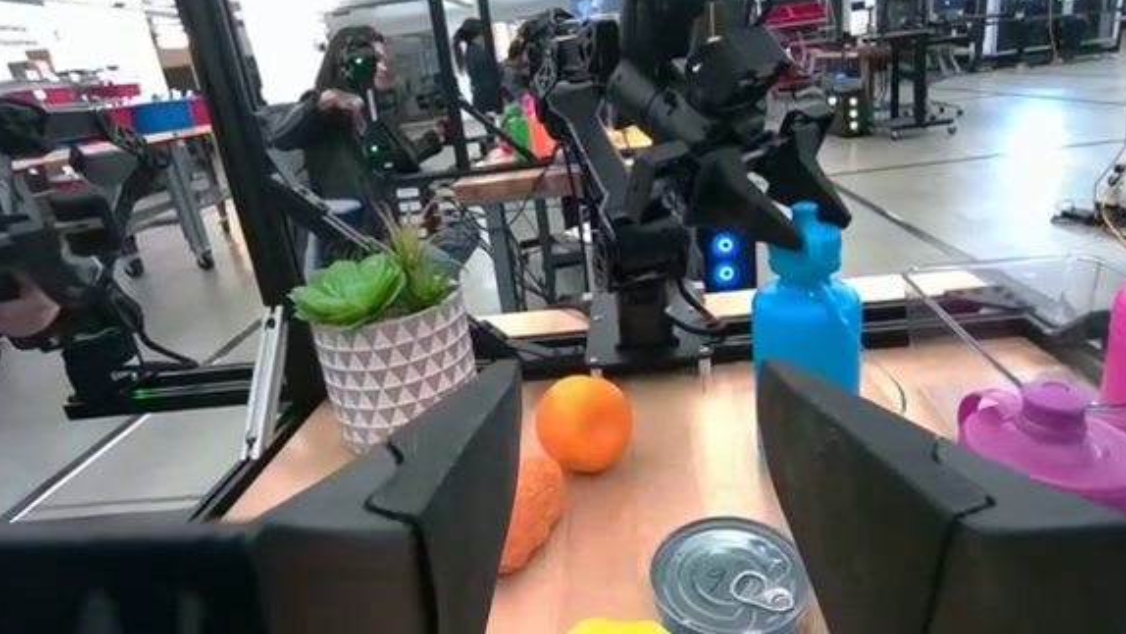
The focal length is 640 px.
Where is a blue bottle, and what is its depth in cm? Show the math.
Location: (807, 309)
Edge pixels: (756, 295), (860, 299)
Span in pixels = √((860 − 756)² + (299 − 295)²) = 104 px
Physical span ≈ 6.7 cm
Distance from the camera = focal length × physical span / span in pixels = 640 × 6.7 / 104 = 41.2 cm
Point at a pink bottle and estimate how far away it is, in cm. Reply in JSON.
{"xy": [1032, 430], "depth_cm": 18.6}
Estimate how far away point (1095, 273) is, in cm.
53.9
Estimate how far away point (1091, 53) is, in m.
5.633
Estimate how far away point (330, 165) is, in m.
1.809
